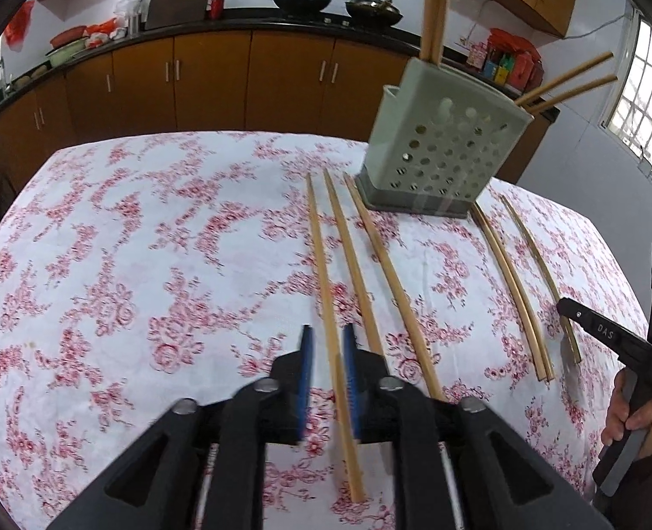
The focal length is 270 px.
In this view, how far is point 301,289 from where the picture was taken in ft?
0.587

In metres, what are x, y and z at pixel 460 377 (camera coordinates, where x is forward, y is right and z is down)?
(0.156, 0.092, 0.077)

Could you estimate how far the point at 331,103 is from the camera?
1.184 m

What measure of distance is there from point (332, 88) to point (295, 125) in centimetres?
28.0

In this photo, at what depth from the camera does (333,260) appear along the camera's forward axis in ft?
0.658

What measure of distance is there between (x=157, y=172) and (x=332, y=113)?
4.036 ft

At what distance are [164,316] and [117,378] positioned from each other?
5.3 cm

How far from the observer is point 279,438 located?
0.063 meters

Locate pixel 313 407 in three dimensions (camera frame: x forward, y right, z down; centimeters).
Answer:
(13.3, -0.7, 7.8)

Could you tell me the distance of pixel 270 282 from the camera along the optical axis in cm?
17.8

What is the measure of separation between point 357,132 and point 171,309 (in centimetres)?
142.4

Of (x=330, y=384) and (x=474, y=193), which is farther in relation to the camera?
(x=474, y=193)

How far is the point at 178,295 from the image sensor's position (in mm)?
157

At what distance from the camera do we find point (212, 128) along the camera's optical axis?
1201 millimetres

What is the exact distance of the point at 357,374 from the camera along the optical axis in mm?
85

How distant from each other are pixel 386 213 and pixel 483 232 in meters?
0.125

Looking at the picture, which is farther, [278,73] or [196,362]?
[278,73]

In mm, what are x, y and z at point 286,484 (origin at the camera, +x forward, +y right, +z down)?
(102, -20, 112)

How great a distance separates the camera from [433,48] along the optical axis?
123mm

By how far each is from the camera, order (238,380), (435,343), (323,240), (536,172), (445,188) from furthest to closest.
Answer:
(536,172) → (445,188) → (323,240) → (435,343) → (238,380)

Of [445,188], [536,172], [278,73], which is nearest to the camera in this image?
[445,188]

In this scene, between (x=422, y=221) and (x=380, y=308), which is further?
(x=422, y=221)

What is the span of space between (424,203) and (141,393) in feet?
0.915
